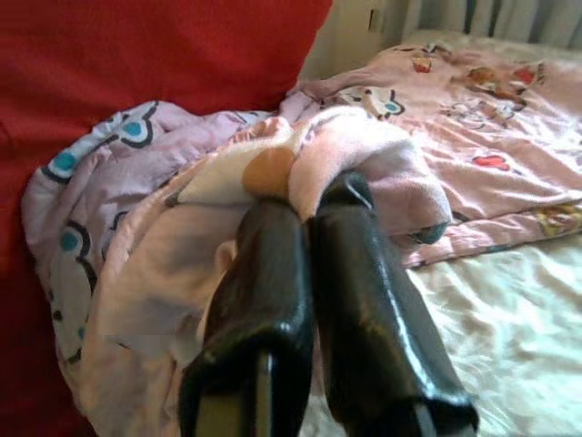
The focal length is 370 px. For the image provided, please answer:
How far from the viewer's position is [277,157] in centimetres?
8.8

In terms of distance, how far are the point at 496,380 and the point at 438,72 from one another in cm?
88.7

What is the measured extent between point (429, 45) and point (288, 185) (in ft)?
4.134

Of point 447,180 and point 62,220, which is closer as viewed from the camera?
point 62,220

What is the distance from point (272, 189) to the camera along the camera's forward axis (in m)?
0.085

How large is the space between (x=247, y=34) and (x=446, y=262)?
1.674 feet

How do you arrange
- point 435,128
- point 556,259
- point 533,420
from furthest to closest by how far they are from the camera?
1. point 435,128
2. point 556,259
3. point 533,420

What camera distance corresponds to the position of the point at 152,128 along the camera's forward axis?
0.564 m

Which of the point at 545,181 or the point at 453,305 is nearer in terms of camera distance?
the point at 453,305

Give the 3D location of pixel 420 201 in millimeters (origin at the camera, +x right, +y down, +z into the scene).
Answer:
(41, -4, 113)

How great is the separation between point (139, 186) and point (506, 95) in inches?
35.90

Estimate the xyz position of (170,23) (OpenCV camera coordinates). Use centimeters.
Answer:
(-16.6, -27.2, 51.4)

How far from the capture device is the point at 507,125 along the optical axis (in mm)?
809

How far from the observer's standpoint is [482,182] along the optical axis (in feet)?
1.910

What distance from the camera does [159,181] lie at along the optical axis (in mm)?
523

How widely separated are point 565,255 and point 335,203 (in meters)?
0.623

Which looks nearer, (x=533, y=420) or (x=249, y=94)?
(x=533, y=420)

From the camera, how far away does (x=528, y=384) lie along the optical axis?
396 mm

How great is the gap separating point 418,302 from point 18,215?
59.5 centimetres

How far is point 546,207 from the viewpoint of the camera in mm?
563

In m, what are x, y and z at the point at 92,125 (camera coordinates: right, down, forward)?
(-0.288, -0.134, 0.537)

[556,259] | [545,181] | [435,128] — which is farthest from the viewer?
[435,128]

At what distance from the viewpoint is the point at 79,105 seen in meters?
0.495
